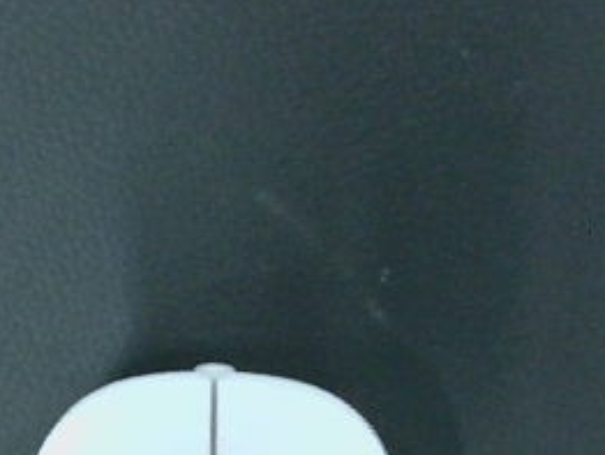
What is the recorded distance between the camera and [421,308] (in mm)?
164

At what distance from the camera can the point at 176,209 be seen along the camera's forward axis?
0.16m

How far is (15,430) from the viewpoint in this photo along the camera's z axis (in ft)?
0.54

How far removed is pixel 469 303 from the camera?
165 millimetres

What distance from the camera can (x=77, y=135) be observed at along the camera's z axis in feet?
0.51

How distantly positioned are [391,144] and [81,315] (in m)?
0.05

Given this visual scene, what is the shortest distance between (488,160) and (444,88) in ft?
0.04

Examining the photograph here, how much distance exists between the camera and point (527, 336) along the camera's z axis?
0.545 ft

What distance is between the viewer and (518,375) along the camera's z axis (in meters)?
0.17

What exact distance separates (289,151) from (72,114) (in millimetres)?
32

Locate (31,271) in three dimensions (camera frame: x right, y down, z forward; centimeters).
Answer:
(-4.1, 0.7, 16.0)

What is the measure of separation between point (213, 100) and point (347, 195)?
0.080ft

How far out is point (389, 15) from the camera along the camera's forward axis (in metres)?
0.16

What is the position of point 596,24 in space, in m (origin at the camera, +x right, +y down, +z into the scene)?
(0.041, -0.029, 0.159)

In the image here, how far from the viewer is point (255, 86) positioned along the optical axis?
0.16 m

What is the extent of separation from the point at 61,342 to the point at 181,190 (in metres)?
0.03

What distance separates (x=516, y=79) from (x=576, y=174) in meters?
0.02

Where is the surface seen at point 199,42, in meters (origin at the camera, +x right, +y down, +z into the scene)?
(-0.015, -0.027, 0.155)
